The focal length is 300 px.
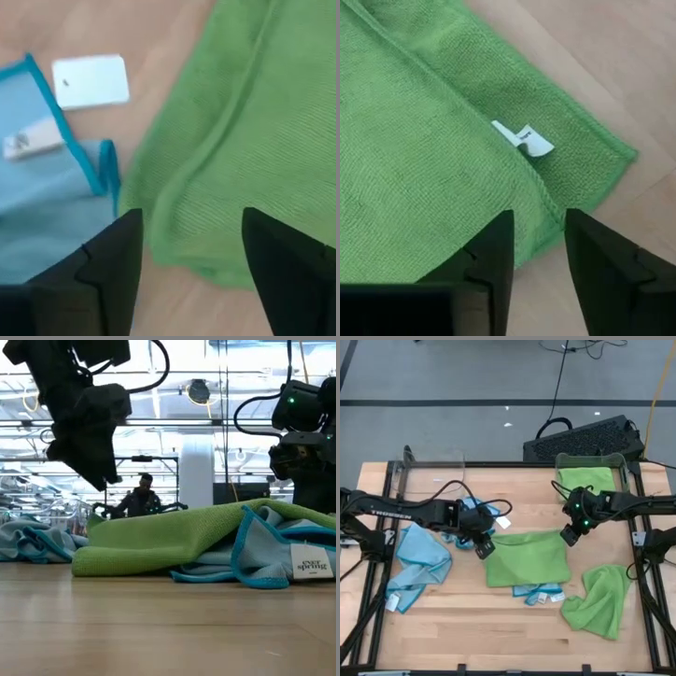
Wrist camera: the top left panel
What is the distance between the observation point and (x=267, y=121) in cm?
19.1

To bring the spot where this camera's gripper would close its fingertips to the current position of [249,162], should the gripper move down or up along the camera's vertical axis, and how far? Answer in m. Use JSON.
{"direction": "up", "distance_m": 0.023}

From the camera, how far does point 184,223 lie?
0.571 feet

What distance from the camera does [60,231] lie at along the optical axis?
0.189 m

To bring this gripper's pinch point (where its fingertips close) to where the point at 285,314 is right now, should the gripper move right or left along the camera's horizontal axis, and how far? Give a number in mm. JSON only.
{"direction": "right", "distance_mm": 20}

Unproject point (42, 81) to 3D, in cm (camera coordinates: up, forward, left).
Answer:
(5.9, 20.6, 8.6)

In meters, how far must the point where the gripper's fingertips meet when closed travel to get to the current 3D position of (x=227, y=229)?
0.073

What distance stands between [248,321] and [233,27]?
0.209 meters

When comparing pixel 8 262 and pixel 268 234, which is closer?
pixel 268 234

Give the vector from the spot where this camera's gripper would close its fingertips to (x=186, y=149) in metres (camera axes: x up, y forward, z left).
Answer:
(0.032, 0.092, -0.003)

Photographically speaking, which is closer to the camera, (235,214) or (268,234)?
(268,234)

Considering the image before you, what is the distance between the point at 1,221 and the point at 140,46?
15.0 cm

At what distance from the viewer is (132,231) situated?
0.278ft

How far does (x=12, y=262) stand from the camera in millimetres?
172

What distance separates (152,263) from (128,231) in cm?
12.7

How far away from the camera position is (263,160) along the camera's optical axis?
183mm

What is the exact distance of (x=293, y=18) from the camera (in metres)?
0.221

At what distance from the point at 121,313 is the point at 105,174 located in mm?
129

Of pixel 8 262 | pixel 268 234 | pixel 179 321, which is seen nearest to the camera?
pixel 268 234

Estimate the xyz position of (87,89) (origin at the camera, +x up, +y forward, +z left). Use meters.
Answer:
(0.055, 0.210, 0.056)

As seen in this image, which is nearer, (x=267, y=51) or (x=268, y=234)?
(x=268, y=234)

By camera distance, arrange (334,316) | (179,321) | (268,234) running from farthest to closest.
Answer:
(179,321) → (268,234) → (334,316)

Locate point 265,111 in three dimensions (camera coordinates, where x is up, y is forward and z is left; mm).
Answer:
(36, 193, -62)

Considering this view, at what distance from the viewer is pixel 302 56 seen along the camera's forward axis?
0.700ft

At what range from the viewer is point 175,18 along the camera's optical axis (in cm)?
22.7

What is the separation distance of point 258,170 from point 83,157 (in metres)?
0.107

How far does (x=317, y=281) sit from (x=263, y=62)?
7.04 inches
